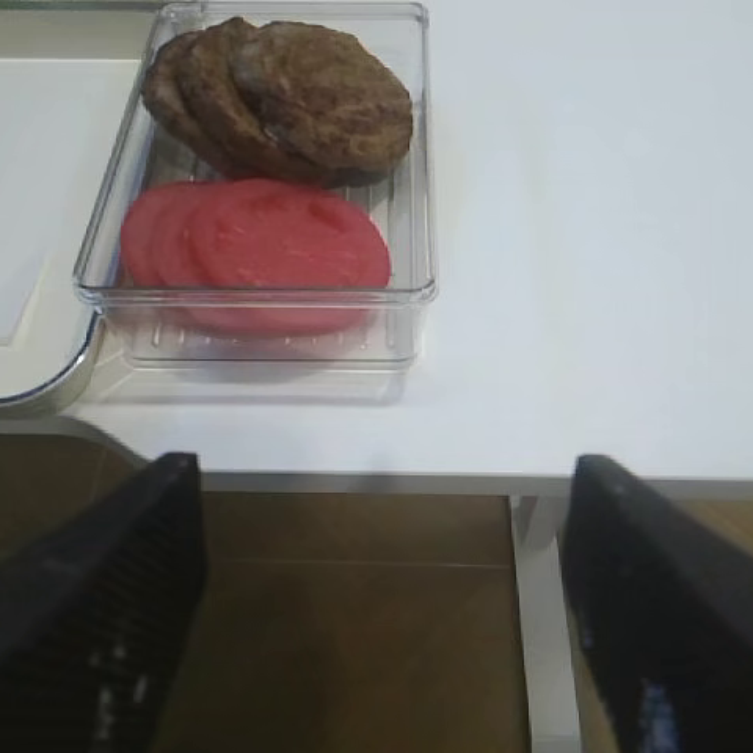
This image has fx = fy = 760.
How far must the arm move sideways so the gripper is aligned with the brown patty located at 333,105? 0.9 inches to the left
Along the gripper's own up/down axis, how far is the brown patty located at 333,105 from the gripper's pointing line? 1.7 inches up
How far does the camera sit from the brown patty located at 333,105? Approx. 13.7 inches
